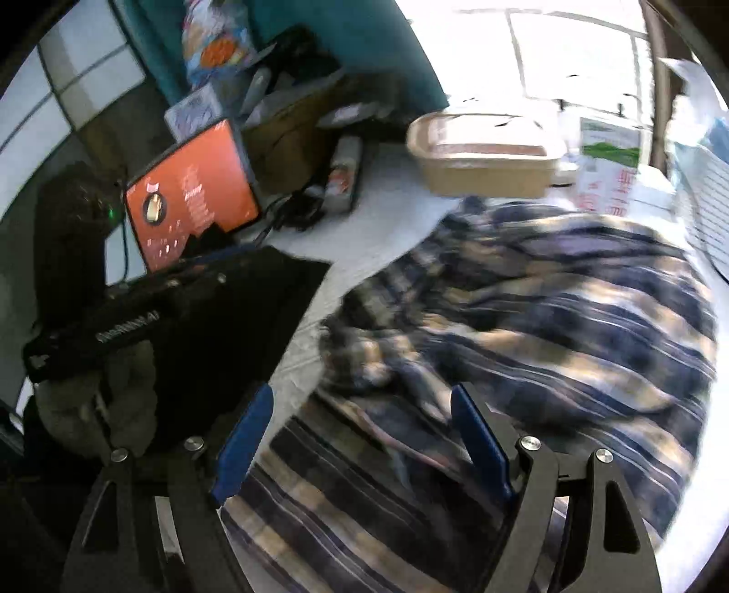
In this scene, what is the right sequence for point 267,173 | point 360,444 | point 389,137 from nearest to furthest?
point 360,444 < point 389,137 < point 267,173

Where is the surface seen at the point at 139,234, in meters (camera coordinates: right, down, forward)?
(-0.374, -0.132, 0.351)

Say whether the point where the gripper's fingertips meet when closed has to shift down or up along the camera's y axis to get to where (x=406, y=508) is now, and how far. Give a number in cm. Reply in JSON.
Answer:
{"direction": "down", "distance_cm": 6.6}

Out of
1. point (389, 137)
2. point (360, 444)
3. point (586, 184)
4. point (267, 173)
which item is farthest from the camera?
point (267, 173)

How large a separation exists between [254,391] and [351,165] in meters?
0.271

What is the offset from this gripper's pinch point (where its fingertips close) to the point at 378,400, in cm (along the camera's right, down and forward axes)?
(0.8, 1.2, 2.0)

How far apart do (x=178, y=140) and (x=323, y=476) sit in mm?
543

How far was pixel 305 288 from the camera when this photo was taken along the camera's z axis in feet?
0.846

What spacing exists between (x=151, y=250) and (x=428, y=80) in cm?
48.5

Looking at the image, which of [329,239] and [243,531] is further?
[329,239]

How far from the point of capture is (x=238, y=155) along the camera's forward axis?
30.6cm

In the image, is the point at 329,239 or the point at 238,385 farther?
the point at 329,239

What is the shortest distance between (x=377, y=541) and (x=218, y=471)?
4.25 inches

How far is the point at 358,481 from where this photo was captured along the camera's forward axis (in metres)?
0.138

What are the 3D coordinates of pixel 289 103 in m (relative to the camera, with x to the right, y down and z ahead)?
(-0.095, -0.276, 0.287)

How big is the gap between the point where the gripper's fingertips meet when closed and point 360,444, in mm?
44

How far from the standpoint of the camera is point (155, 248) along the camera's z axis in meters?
0.361

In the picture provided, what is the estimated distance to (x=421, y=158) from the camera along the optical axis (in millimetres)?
237

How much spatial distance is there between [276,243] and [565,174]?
1.107 feet

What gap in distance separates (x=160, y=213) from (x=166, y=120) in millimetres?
188

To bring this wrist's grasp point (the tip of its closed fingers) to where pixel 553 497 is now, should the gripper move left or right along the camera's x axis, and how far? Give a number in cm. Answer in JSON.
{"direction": "right", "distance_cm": 4.7}

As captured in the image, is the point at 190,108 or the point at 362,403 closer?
the point at 362,403

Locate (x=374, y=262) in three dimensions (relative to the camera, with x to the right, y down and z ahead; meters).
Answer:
(0.012, -0.046, 0.254)

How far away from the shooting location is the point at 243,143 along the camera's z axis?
304 mm

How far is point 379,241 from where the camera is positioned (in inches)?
10.59

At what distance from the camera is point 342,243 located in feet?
0.937

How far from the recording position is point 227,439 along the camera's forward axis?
0.073 m
